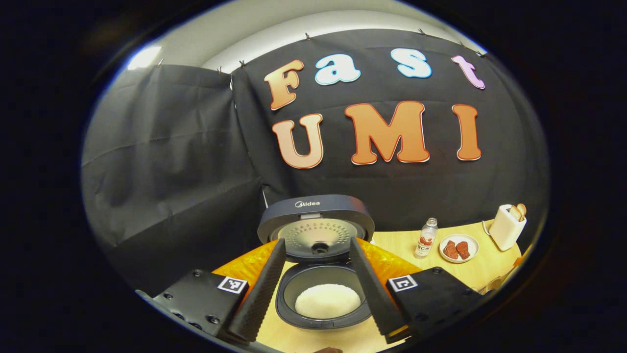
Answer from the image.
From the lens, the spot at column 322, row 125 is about 75.7cm away.
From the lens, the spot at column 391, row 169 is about 66.3cm away.
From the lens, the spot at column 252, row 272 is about 8.2cm away.
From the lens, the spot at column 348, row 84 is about 61.0cm away.
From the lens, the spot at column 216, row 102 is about 78.3cm away.
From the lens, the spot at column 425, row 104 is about 48.1cm away.
